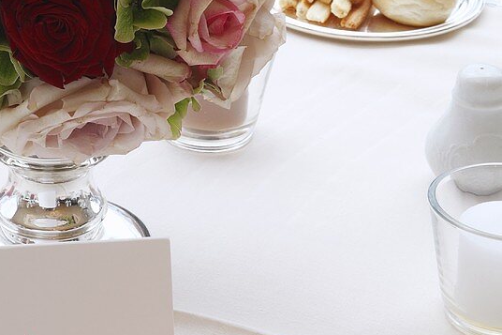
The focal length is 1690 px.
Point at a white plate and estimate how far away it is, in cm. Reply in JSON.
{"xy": [394, 28], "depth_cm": 111.9}
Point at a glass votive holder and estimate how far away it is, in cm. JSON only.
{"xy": [225, 120], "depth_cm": 97.0}
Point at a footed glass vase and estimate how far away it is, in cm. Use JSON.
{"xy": [43, 206], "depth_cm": 85.4}
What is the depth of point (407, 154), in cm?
97.7
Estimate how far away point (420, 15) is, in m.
1.114
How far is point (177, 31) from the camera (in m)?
0.759
